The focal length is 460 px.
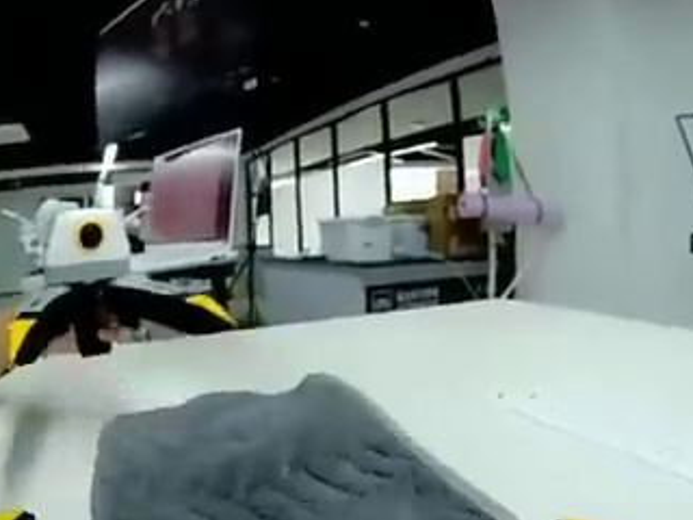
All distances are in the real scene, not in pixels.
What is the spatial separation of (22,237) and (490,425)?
22.717 feet

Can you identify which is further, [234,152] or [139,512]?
[234,152]

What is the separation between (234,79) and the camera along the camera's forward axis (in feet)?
2.475

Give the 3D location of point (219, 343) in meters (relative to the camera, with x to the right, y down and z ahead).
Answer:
(-0.196, 0.129, 0.685)

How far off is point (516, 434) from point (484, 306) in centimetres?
69.6

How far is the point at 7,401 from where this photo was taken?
389 mm

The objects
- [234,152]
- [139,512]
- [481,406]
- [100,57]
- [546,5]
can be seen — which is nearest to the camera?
[139,512]

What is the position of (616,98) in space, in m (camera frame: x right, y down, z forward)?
(1.573, -0.965, 2.208)

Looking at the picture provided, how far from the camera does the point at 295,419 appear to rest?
0.244 metres

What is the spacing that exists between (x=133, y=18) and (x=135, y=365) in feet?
2.808

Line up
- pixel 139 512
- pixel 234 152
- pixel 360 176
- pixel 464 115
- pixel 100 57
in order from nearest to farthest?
pixel 139 512
pixel 234 152
pixel 100 57
pixel 464 115
pixel 360 176

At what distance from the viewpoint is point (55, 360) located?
568 mm

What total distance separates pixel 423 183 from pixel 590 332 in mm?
3989

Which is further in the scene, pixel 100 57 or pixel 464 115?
pixel 464 115

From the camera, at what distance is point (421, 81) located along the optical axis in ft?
14.386

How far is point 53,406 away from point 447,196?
110.47 inches

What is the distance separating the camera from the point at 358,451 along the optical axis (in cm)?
22.0

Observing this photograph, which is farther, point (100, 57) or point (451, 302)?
point (451, 302)

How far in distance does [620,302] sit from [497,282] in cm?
78.5

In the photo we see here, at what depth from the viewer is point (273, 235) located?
6.726 meters

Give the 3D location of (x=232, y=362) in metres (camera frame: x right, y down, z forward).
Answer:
(-0.147, 0.134, 0.574)

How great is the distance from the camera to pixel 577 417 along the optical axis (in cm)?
36.8

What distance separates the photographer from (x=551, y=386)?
458 mm
